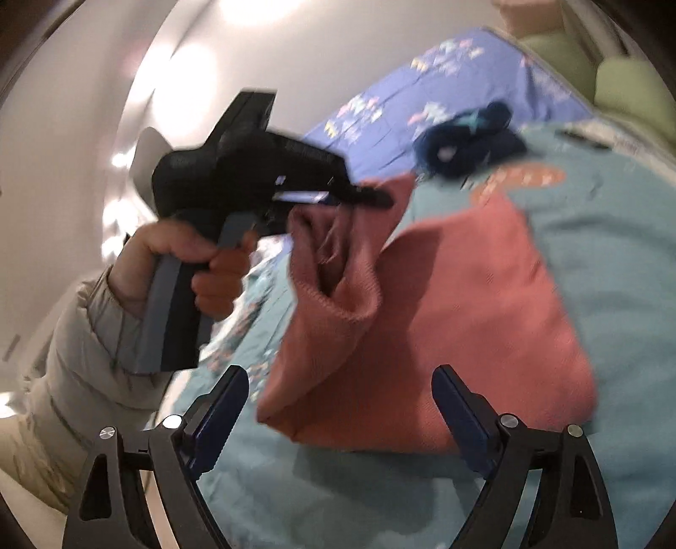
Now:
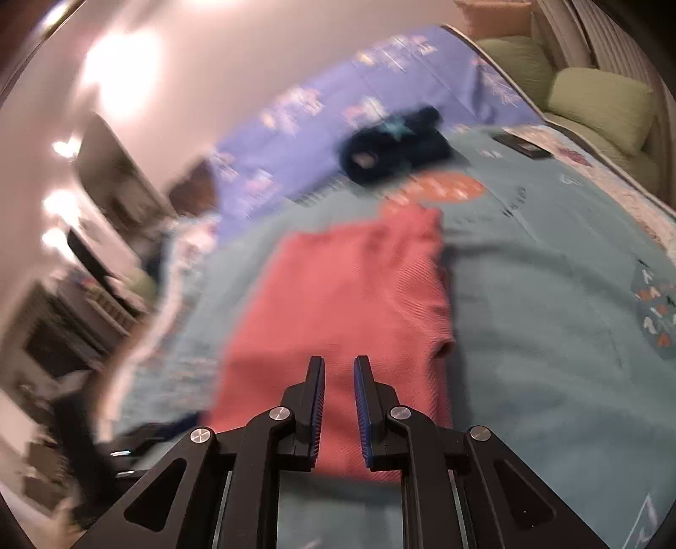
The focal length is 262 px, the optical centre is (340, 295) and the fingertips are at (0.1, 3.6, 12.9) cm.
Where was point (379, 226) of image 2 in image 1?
[471, 213]
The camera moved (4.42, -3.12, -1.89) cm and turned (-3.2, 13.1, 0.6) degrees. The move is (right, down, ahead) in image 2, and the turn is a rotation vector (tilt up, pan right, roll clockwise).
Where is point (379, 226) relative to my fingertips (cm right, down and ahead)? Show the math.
In image 1: (471, 213)
Lens distortion: too large to triangulate
Estimated depth ≈ 26.2 cm
Right of the camera ≈ 4.0 cm
Down from the camera ≈ -7.2 cm
From the fingertips = (right, down, depth) - fingertips = (4.0, -7.2, 26.2) - (0.1, 3.6, 12.9) = (3.9, -10.8, 13.3) cm
If I closed now, would that point be between the fingertips? no
